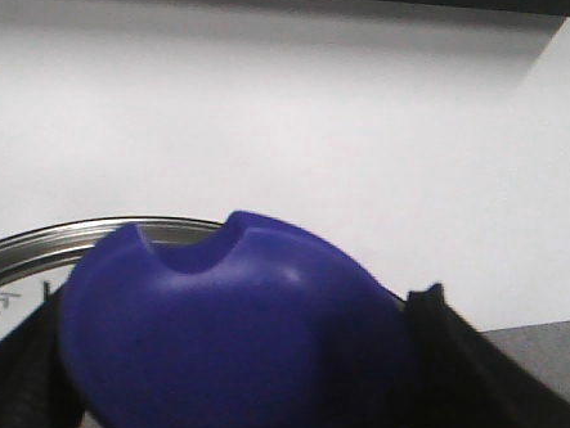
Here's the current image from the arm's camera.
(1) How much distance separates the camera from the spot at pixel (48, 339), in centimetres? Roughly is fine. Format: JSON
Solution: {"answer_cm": 10}
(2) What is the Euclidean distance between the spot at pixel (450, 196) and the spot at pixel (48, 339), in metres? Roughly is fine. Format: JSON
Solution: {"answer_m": 0.41}
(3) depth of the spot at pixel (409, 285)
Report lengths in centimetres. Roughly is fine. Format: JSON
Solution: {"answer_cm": 52}
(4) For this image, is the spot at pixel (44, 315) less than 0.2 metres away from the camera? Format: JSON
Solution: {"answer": true}
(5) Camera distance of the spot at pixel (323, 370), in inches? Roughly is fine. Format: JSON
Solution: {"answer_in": 4}
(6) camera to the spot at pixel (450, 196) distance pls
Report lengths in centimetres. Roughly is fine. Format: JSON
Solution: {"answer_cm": 48}
